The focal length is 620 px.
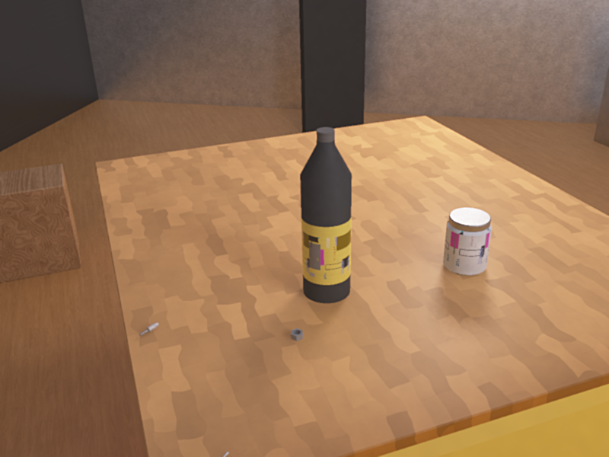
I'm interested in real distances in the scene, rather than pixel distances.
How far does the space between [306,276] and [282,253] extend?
0.179m

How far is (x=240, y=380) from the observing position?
94.4cm

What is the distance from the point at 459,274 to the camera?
3.916 ft

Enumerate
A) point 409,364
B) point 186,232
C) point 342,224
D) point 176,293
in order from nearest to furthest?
point 409,364
point 342,224
point 176,293
point 186,232

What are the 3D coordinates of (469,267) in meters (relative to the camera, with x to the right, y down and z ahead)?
(0.312, 0.074, 1.177)

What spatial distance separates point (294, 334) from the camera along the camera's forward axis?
1.025 meters

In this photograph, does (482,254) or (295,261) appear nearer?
(482,254)

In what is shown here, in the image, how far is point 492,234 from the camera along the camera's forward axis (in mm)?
1338

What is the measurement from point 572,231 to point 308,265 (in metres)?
0.623

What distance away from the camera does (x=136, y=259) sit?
1277 millimetres

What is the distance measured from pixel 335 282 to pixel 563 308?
1.321 ft

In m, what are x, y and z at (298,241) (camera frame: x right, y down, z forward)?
(-0.012, 0.027, 1.330)

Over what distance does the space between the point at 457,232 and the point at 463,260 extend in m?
0.056

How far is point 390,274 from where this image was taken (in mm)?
1202

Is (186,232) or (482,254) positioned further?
(186,232)

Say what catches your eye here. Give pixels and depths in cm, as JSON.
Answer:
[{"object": "jar", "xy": [467, 241], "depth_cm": 115.2}, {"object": "bottle", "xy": [326, 222], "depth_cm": 104.4}]

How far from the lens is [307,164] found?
103.3cm

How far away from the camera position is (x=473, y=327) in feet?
3.441
